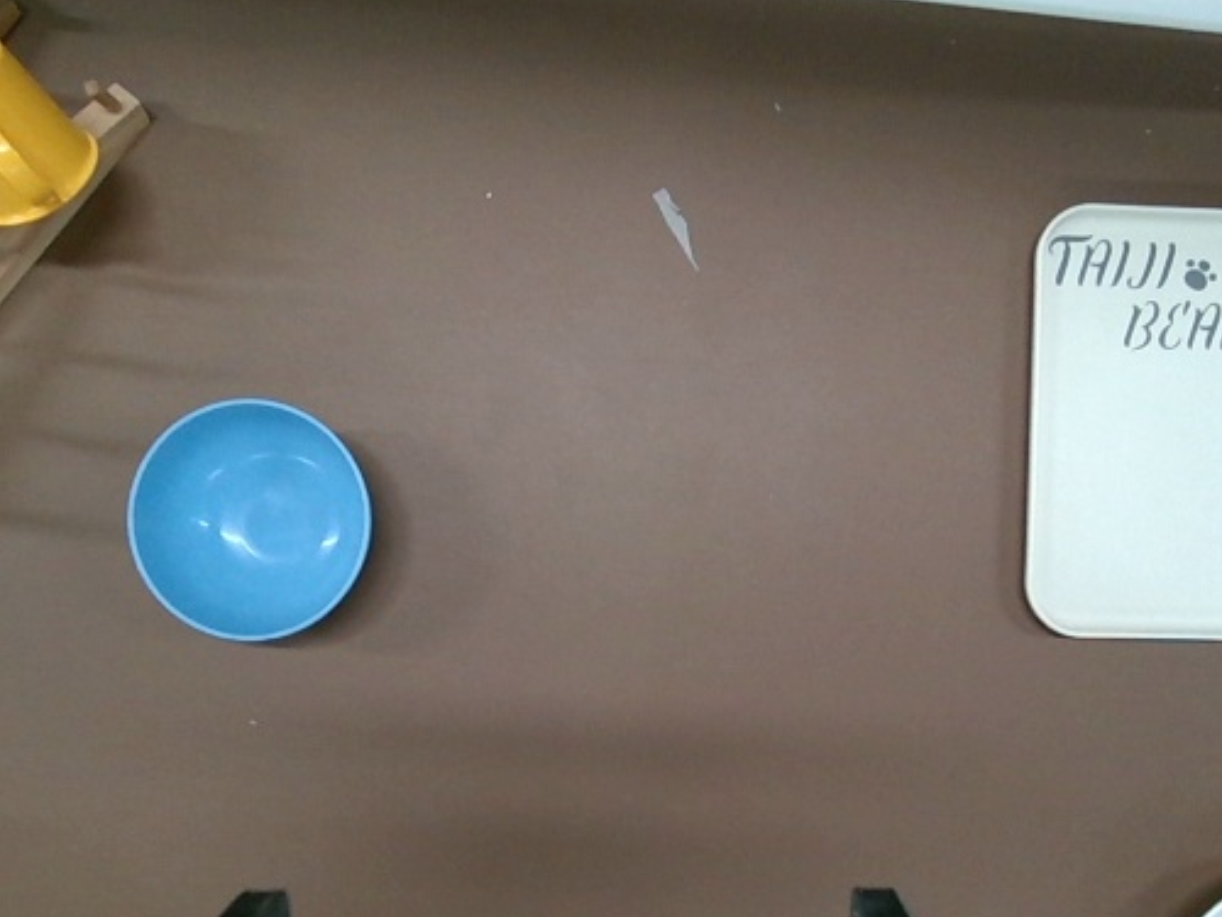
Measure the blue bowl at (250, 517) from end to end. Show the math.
Real span ≈ 13.5 cm
Endpoints: (162, 434), (337, 608)
Apparent span = √((337 - 162)² + (608 - 434)²) = 247 px
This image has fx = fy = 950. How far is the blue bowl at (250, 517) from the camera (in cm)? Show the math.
Depth = focal length · real span / apparent span = 950 · 13.5 / 247 = 51.9 cm
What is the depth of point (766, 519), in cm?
57.9
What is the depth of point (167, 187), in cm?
57.0
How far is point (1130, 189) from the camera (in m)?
0.582
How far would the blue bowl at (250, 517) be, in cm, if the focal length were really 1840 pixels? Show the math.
Depth = focal length · real span / apparent span = 1840 · 13.5 / 247 = 100.6 cm
